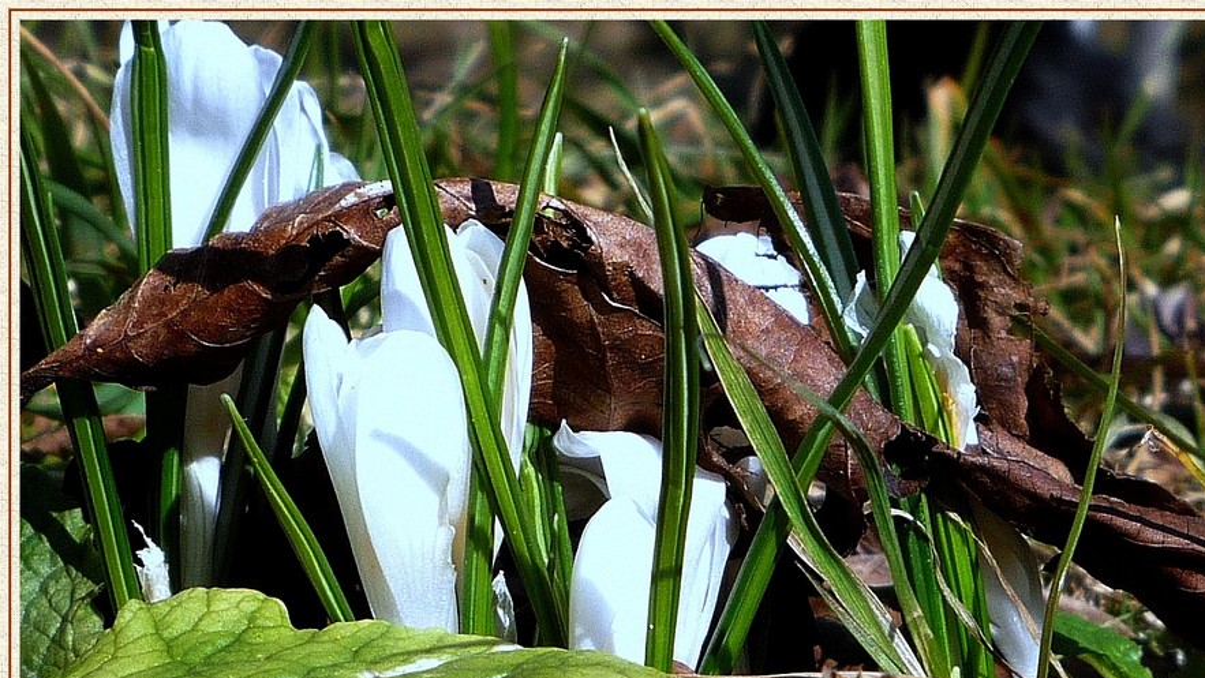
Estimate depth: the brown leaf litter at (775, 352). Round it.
Around 10 inches.

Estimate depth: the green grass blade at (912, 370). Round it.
Around 10 inches.

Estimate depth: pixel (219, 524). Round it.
Around 10 inches.

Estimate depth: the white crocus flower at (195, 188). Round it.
Around 10 inches.

